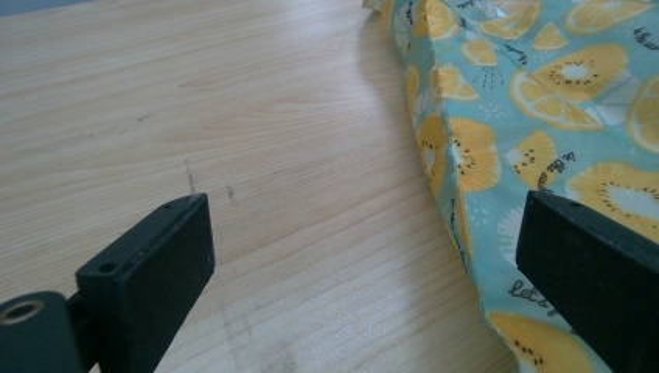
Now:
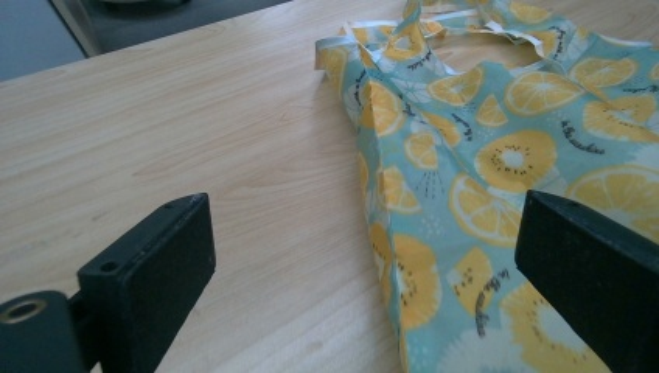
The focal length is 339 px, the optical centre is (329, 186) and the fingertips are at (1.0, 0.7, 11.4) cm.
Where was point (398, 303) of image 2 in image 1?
[455, 172]
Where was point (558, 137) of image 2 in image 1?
[630, 44]
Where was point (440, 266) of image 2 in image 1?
[499, 146]
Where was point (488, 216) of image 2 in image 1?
[553, 104]
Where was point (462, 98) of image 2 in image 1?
[515, 33]
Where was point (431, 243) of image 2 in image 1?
[490, 124]
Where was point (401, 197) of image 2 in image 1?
[457, 88]
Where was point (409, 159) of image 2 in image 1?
[466, 57]
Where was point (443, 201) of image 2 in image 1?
[503, 90]
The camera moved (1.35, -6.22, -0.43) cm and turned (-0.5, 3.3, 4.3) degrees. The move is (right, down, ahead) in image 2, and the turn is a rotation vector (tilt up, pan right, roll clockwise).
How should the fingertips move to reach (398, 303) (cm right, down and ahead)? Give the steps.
In image 1: (455, 172)
Lens distortion: small
Corrected for the turn = (455, 172) rotated by (0.5, -3.3, -4.3) degrees = (432, 161)
Shift in y = 161 - 303 = -142 px
Pixels from centre = 161 - 186 = -25 px
Depth = (focal length * move down - pixels from centre * move ahead) / shift = (339 * (-6.22) - (-25) * (-0.43)) / (-142) = (-2108.58 - 10.75) / (-142) = -2119.33 / (-142) = 14.9 cm
Right of the camera = (x - centre x) * depth / focal length = (398 - 329) * 14.9 / 339 = 3.0 cm
Down from the camera = (y - centre y) * depth / focal length = (303 - 186) * 14.9 / 339 = 5.1 cm
Offset = (right, down, depth) - fingertips = (3.0, 5.1, 14.9) - (1.0, 0.7, 11.4) = (2.0, 4.4, 3.5) cm
Between the fingers? no
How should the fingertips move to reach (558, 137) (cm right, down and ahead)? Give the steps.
In image 1: (630, 44)
Lens distortion: small
Corrected for the turn = (630, 44) rotated by (0.5, -3.3, -4.3) degrees = (587, 27)
Shift in y = 27 - 137 = -110 px
Pixels from centre = 27 - 186 = -159 px
Depth = (focal length * move down - pixels from centre * move ahead) / shift = (339 * (-6.22) - (-159) * (-0.43)) / (-110) = (-2108.58 - 68.37) / (-110) = -2176.95 / (-110) = 19.8 cm
Right of the camera = (x - centre x) * depth / focal length = (558 - 329) * 19.8 / 339 = 13.4 cm
Down from the camera = (y - centre y) * depth / focal length = (137 - 186) * 19.8 / 339 = -2.9 cm
Offset = (right, down, depth) - fingertips = (13.4, -2.9, 19.8) - (1.0, 0.7, 11.4) = (12.4, -3.6, 8.4) cm
Between the fingers? no
